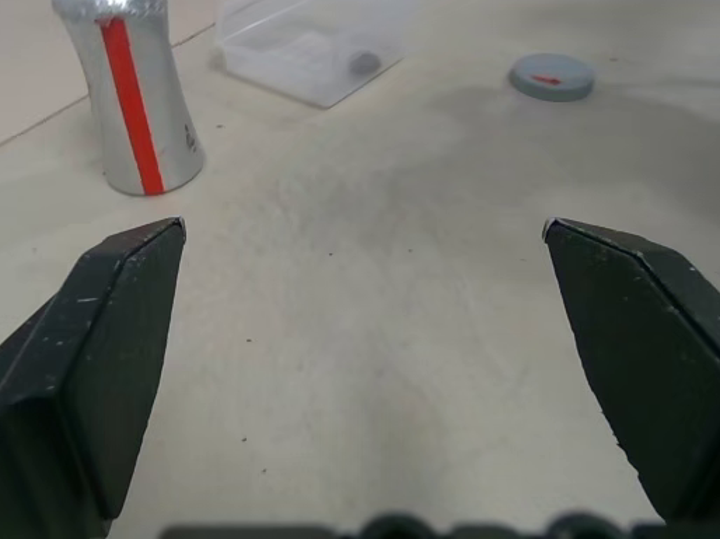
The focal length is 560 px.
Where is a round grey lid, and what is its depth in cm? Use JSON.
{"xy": [558, 77], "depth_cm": 32.0}
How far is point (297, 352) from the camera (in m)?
0.196
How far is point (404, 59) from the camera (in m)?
0.359
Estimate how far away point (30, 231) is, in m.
0.250
